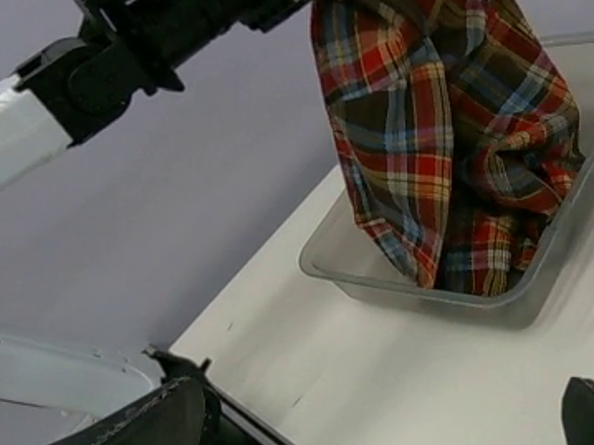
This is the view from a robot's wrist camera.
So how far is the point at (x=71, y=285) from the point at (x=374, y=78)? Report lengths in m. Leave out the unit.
0.527

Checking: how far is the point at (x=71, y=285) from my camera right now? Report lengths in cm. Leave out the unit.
90.3

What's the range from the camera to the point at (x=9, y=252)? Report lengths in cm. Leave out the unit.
85.2

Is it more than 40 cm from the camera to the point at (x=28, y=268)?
yes

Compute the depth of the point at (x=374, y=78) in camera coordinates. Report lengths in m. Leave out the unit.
0.590

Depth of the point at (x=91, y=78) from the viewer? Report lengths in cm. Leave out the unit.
50.9

